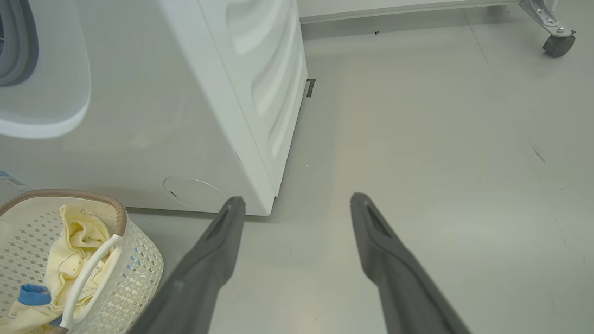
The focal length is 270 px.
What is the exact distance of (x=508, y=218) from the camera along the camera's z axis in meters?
0.411

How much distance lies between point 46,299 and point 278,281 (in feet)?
1.266

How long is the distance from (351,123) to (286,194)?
0.743ft

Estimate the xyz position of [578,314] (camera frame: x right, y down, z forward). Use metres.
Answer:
(0.351, 0.185, 0.317)

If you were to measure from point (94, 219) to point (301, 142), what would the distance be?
0.403 meters

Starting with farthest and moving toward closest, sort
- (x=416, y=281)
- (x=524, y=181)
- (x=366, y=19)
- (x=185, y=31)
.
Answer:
(x=366, y=19)
(x=524, y=181)
(x=185, y=31)
(x=416, y=281)

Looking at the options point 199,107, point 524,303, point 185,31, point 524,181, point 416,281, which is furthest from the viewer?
point 524,181

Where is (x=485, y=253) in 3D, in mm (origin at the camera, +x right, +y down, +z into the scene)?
(273, 126, 387)

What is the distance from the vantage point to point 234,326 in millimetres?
386

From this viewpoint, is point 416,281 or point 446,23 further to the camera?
point 446,23

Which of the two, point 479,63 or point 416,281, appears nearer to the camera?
point 416,281

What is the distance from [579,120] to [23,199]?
1.016 metres

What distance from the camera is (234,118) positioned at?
12.63 inches

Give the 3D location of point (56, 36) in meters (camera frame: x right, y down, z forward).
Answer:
(-0.236, -0.128, 0.255)

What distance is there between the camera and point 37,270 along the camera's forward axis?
1.537ft

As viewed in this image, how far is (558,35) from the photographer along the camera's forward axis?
23.39 inches

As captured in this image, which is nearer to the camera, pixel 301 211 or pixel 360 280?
pixel 360 280

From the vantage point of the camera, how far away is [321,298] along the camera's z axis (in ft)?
1.274

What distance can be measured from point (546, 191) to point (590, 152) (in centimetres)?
13.1

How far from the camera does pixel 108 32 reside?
8.87 inches

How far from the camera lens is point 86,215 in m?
0.429

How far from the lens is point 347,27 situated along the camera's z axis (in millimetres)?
897

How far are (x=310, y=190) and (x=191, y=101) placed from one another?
29.4cm
